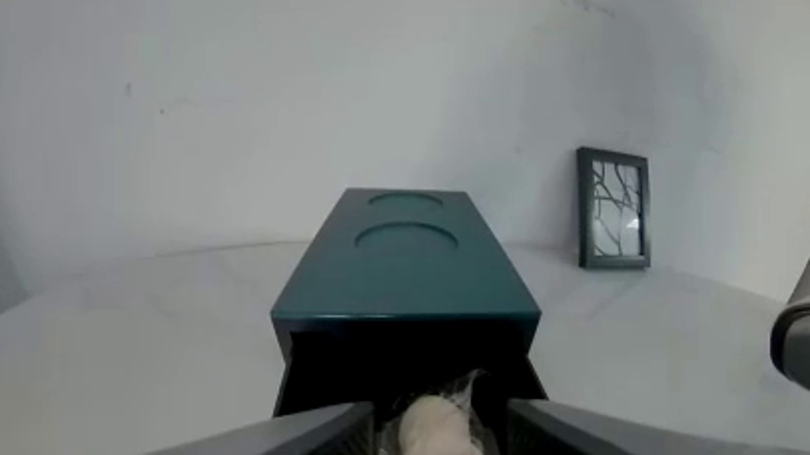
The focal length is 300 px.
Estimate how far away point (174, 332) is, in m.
0.214
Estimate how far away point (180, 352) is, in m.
0.197
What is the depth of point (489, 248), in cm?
23.3
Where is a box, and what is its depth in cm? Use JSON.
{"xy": [404, 272], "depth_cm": 19.3}
